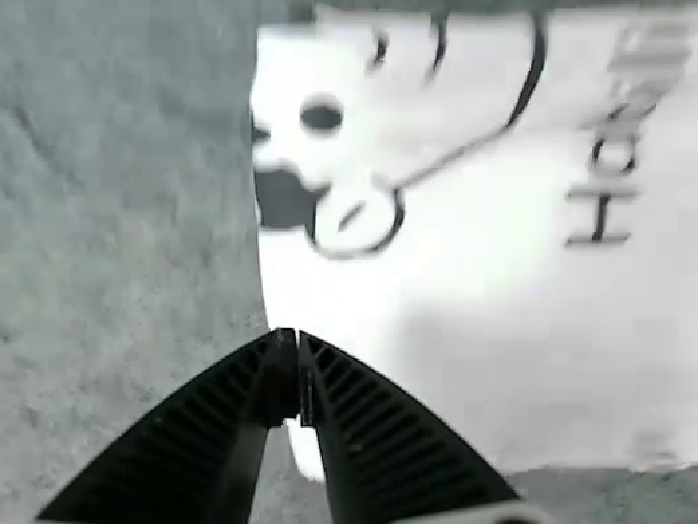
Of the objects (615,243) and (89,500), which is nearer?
(89,500)

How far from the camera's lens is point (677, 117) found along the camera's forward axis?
172mm

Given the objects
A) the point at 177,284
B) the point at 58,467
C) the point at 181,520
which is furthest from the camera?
the point at 58,467

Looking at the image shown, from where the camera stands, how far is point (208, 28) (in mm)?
160

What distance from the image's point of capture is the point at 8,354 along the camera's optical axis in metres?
0.201

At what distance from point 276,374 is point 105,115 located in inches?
3.85

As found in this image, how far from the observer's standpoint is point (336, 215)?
18.3 cm

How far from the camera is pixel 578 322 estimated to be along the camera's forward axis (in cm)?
19.9

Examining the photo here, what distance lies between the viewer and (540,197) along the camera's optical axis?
0.181m

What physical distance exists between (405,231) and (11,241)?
0.120 meters

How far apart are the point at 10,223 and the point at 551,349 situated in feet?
0.572

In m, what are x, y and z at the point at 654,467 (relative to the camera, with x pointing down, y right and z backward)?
(0.074, 0.110, -0.228)

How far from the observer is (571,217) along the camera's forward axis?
0.603 feet

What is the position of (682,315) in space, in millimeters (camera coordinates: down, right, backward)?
(17, 105, -199)

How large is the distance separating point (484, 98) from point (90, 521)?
0.454 feet

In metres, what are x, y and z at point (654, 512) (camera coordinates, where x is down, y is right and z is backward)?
(0.094, 0.115, -0.239)

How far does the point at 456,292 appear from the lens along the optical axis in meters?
0.194

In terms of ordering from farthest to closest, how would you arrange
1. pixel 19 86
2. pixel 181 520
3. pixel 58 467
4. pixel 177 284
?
pixel 58 467
pixel 177 284
pixel 19 86
pixel 181 520

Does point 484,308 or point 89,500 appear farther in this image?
point 484,308

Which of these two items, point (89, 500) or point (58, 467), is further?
point (58, 467)

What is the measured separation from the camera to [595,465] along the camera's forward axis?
0.744 ft

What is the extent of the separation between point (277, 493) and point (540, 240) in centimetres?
13.3

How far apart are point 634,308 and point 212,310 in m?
0.134
